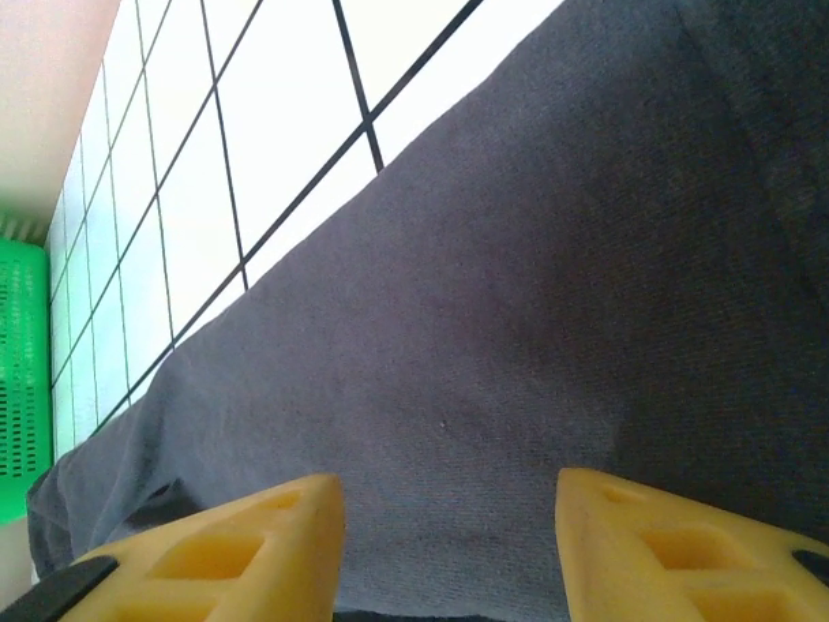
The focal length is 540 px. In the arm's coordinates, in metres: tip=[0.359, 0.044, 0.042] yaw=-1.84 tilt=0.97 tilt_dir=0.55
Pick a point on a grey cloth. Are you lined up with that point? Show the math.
Grey cloth: pixel (607, 270)
Going straight down, the gripper lands at: (543, 476)
Error right in the image ≈ 0.019 m
Error up in the image ≈ 0.040 m
Image right, in the arm's axes = (cos(yaw), sin(yaw)) = (cos(-1.84), sin(-1.84)) = (-0.266, -0.964)
Image up, in the arm's axes = (-sin(yaw), cos(yaw)) = (0.964, -0.266)
Move = error right · image right + error up · image up = 0.019 · (-0.266, -0.964) + 0.040 · (0.964, -0.266) = (0.034, -0.029) m
Target = tip + move = (0.359, 0.044) + (0.034, -0.029) = (0.393, 0.015) m
Distance to move = √(0.034² + (-0.029)²) = 0.045 m
Lined up (within 0.02 m)? 0.045 ≥ 0.02, so no
